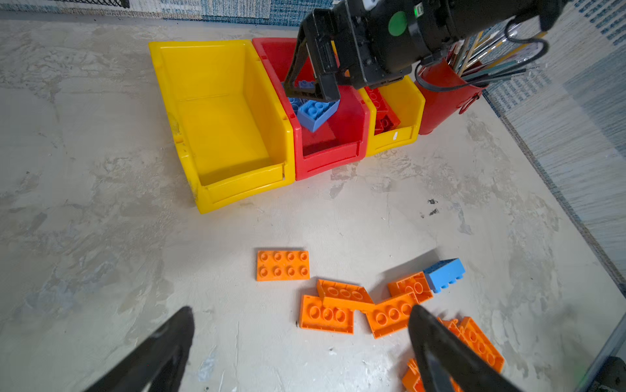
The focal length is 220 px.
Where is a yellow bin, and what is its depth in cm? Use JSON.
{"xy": [229, 123], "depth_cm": 32.2}
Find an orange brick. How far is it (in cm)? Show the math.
Pixel: (279, 264)
Edges: (257, 265), (308, 265)
Size in the image = 308 - 257 = 51 px
Physical size ≈ 6.2 cm
Depth = focal length * physical size / size in the image = 220 * 6.2 / 51 = 26.7 cm
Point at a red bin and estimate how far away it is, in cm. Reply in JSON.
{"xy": [442, 105], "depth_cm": 38.2}
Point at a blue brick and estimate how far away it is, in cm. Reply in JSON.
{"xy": [446, 271], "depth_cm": 29.9}
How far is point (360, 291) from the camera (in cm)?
27.9
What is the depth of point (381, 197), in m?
0.355
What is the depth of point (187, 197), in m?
0.270
